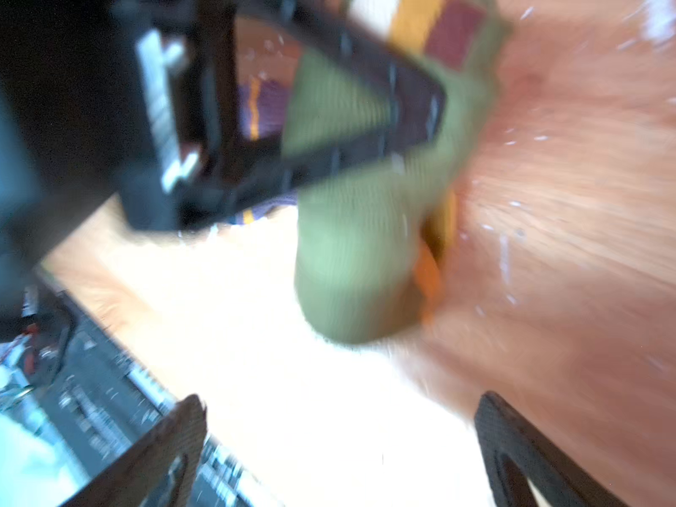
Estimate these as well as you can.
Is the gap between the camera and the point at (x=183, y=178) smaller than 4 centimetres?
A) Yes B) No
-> B) No
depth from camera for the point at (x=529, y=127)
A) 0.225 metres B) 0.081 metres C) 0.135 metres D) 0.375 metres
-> C) 0.135 metres
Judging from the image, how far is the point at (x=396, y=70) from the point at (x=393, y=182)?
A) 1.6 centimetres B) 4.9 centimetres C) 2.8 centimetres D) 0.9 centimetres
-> C) 2.8 centimetres
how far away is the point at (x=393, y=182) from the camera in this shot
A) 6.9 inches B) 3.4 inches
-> B) 3.4 inches
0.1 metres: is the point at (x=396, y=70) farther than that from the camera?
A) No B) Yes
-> A) No
